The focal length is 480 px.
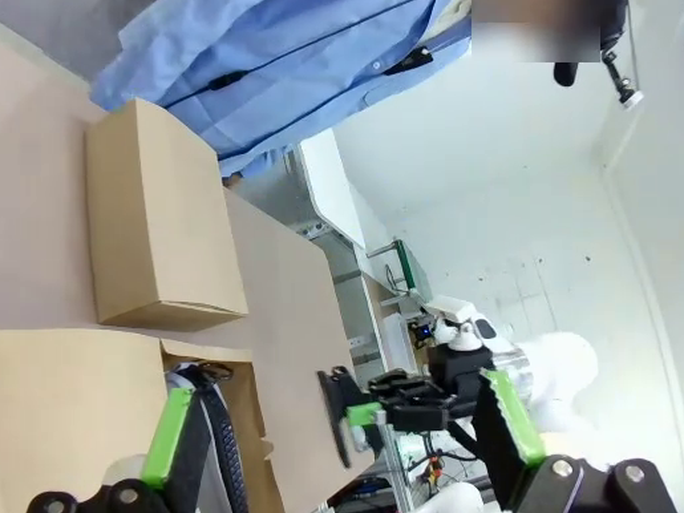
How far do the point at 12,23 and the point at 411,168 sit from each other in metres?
2.592

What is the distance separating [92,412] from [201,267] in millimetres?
232

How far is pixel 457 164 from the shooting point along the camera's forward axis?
328.5 cm

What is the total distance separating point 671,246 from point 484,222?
1413 millimetres

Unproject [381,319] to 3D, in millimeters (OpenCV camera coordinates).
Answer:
(179, 281, 2137)

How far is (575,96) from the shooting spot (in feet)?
9.118

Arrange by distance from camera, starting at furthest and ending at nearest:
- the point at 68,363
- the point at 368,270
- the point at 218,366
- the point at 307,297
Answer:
the point at 368,270
the point at 307,297
the point at 218,366
the point at 68,363

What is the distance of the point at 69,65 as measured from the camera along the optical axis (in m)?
1.501

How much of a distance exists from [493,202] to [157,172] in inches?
132.42

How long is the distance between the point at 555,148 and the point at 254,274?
305.7 cm

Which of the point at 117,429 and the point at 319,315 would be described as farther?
the point at 319,315

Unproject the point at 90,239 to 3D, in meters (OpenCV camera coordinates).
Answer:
(-0.270, -0.019, 0.471)

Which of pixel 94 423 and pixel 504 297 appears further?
pixel 504 297

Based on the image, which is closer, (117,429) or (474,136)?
(117,429)

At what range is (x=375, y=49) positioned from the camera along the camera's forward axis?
2.197ft

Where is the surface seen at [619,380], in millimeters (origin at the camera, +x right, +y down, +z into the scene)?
(1939, 845, 2892)

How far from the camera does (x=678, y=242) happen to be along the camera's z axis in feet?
8.242

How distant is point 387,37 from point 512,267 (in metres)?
2.977

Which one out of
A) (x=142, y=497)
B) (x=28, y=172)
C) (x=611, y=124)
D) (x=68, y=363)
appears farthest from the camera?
(x=611, y=124)

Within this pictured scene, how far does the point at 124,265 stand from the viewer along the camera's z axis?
449 mm

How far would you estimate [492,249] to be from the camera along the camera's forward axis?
3451 millimetres

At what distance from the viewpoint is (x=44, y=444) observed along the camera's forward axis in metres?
0.269

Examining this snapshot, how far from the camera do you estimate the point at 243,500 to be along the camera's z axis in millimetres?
437
